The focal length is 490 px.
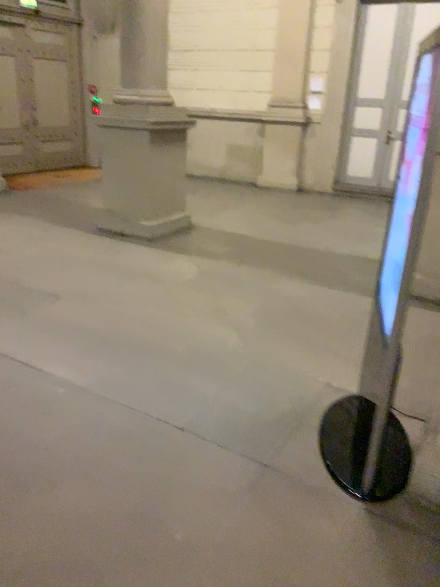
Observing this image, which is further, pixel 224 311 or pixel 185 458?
pixel 224 311

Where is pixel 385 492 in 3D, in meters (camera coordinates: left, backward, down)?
(-0.72, -2.12, 0.89)

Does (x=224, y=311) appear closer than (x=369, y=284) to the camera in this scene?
Yes

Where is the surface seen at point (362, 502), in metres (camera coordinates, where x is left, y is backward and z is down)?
(-0.61, -2.08, 0.91)

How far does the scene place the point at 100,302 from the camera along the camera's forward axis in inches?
156

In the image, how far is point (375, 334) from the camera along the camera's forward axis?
355cm

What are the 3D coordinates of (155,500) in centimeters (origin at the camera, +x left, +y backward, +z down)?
(26, -203, 88)

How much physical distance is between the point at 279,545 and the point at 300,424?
0.79 meters

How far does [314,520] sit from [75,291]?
2.86m

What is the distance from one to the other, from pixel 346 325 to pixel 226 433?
1.65 meters

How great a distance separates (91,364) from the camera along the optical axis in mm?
3043

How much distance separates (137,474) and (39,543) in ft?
1.58

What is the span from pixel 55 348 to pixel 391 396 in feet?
6.96

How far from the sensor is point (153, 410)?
2617 mm

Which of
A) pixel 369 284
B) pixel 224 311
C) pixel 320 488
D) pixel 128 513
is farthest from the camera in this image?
pixel 369 284

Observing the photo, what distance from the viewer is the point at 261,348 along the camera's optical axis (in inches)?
132

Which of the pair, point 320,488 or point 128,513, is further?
point 320,488

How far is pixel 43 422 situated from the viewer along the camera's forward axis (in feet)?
8.11

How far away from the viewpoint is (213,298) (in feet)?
13.7

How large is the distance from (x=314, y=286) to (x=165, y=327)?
1623 millimetres

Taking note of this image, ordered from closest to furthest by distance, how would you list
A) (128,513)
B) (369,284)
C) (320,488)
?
(128,513) → (320,488) → (369,284)

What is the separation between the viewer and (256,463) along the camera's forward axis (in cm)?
228

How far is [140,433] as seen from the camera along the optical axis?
2436mm
